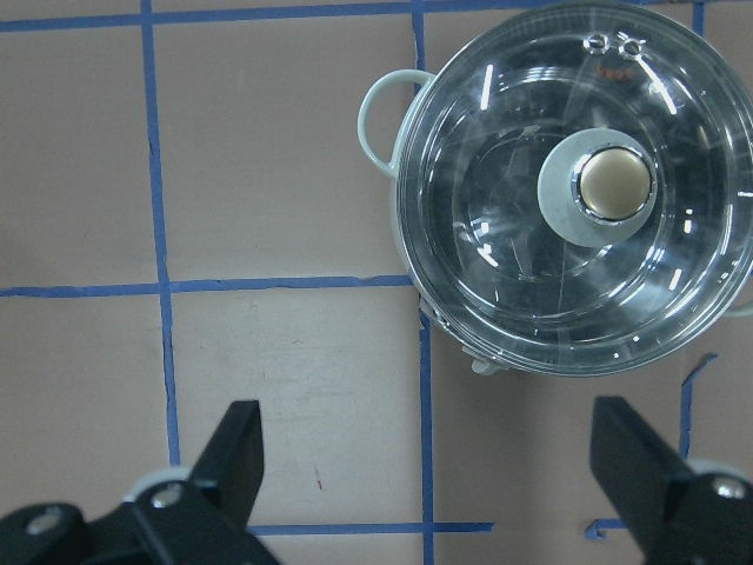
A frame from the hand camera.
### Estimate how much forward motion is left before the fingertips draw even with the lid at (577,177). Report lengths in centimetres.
16.0 centimetres

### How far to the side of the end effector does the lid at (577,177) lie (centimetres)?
right: 8.9 centimetres

